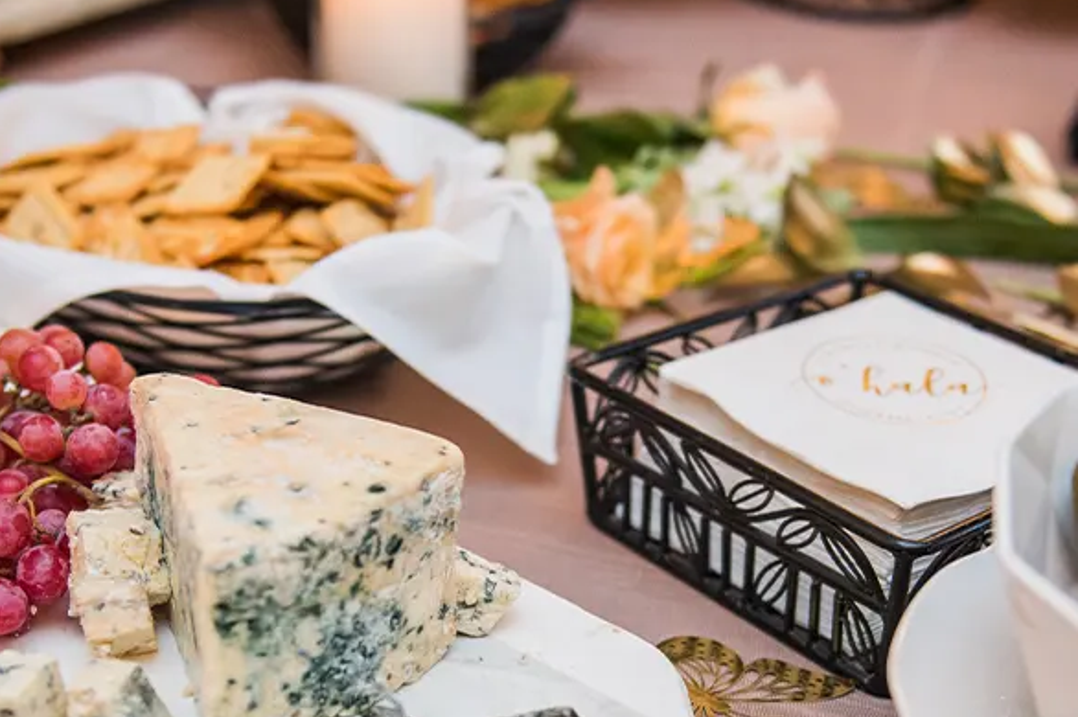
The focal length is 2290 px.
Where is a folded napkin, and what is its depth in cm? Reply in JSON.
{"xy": [383, 285], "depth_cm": 91.4}
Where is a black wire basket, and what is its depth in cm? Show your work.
Pixel: (227, 339)
Edge pixels: (50, 317), (389, 357)
Size in pixels = √((389 − 50)² + (357 − 317)²) = 341 px
Physical size ≈ 13.6 cm
Distance from the camera = focal length × physical size ÷ size in pixels = 2290 × 13.6 ÷ 341 = 91.3 cm
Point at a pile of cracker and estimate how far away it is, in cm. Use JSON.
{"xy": [203, 197], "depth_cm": 97.3}
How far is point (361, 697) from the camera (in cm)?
75.8
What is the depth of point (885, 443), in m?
0.824
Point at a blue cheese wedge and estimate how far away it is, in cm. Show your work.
Pixel: (297, 552)
Edge pixels: (216, 386), (359, 703)
Size in pixels = √((359 − 216)² + (703 − 386)²) = 348 px
Physical size ≈ 11.4 cm
Distance from the camera = focal length × physical size ÷ size in pixels = 2290 × 11.4 ÷ 348 = 75.0 cm
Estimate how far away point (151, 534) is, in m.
0.799
